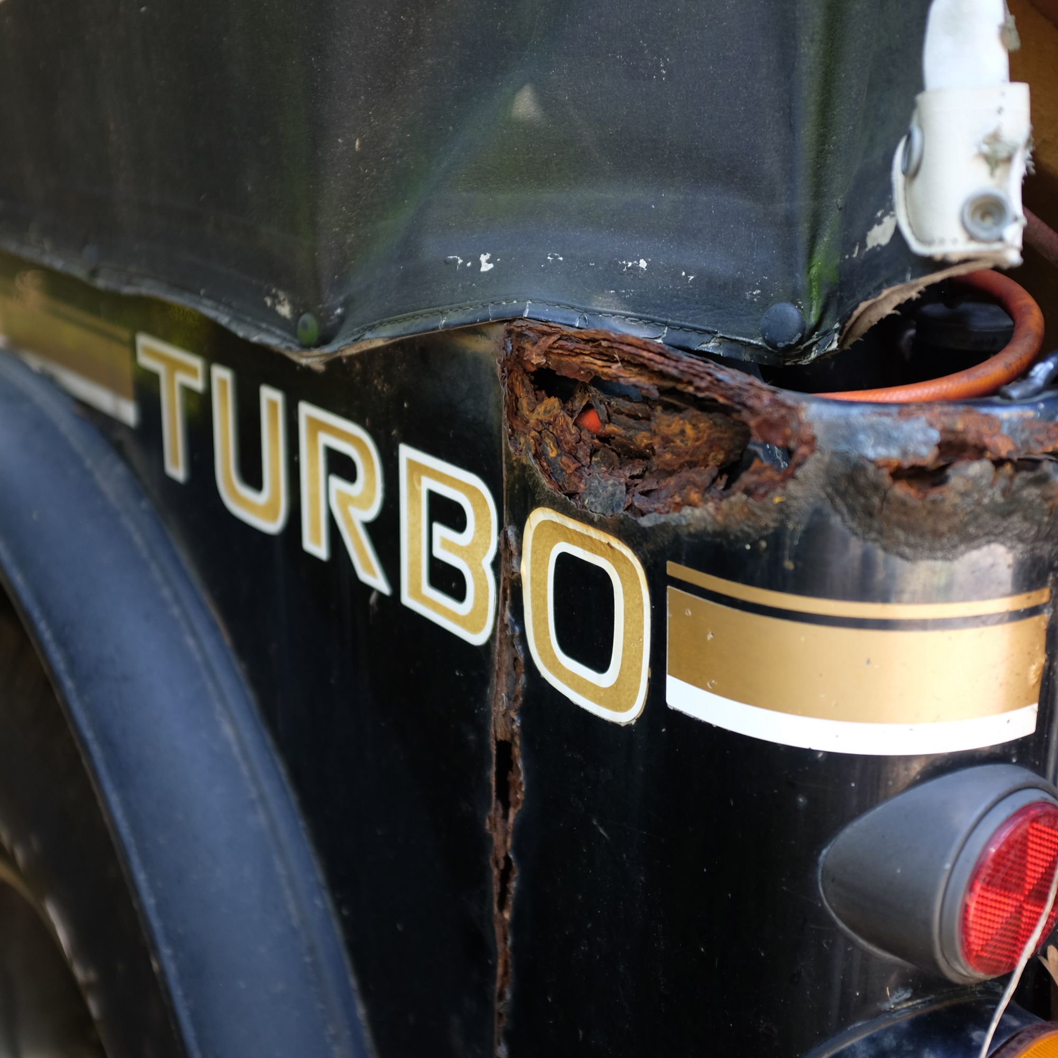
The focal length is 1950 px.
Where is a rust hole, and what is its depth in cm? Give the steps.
Pixel: (644, 424)
Edge pixels: (508, 389), (803, 459)
Span in pixels = √((803 - 508)² + (459 - 389)²) = 303 px
Actual span ≈ 12.0 cm
Distance = focal length × actual span / span in pixels = 1950 × 12.0 / 303 = 77.2 cm
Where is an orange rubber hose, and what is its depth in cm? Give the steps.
Pixel: (984, 370)
Edge pixels: (830, 399), (1039, 308)
Span in pixels = √((1039 - 830)² + (399 - 308)²) = 228 px
Actual span ≈ 9.5 cm
Distance = focal length × actual span / span in pixels = 1950 × 9.5 / 228 = 81.2 cm
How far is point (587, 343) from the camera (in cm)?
77.9
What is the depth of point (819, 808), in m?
0.745
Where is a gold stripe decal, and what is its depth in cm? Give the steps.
Pixel: (854, 668)
Edge pixels: (669, 652), (1041, 681)
Span in pixels = √((1041 - 669)² + (681 - 652)²) = 373 px
Actual span ≈ 14.0 cm
Distance = focal length × actual span / span in pixels = 1950 × 14.0 / 373 = 73.2 cm
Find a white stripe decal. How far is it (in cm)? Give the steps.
Pixel: (852, 730)
Edge pixels: (668, 704), (1030, 733)
Span in pixels = √((1030 - 668)² + (733 - 704)²) = 363 px
Actual span ≈ 13.7 cm
Distance = focal length × actual span / span in pixels = 1950 × 13.7 / 363 = 73.6 cm
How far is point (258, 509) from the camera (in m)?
1.007
